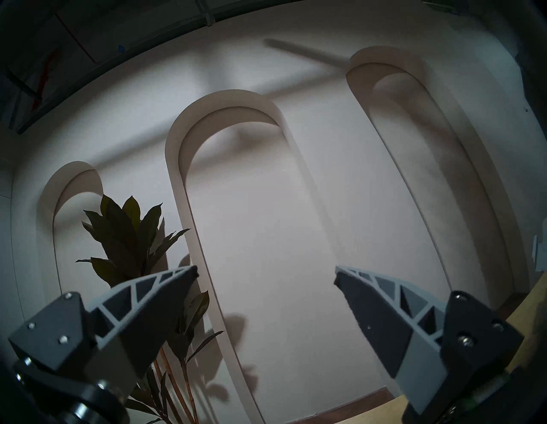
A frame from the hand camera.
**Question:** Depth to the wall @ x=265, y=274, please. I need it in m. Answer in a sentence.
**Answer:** The range from the camera to the wall @ x=265, y=274 is 1.3 metres.

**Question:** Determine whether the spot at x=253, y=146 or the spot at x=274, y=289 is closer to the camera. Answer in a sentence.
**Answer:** Of the two, the spot at x=253, y=146 and the spot at x=274, y=289, the one nearest the camera is the spot at x=274, y=289.

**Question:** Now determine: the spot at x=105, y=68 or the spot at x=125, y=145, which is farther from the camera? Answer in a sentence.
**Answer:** Looking at the spot at x=105, y=68 and the spot at x=125, y=145, the one further back is the spot at x=105, y=68.

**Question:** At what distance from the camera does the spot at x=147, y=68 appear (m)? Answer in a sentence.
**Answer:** The spot at x=147, y=68 appears at a camera distance of 1.5 metres.

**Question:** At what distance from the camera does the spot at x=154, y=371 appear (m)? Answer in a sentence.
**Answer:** In camera coordinates, the spot at x=154, y=371 has a depth of 0.9 metres.

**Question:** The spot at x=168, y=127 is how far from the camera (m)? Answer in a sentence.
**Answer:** From the lens, the spot at x=168, y=127 is about 1.3 metres away.

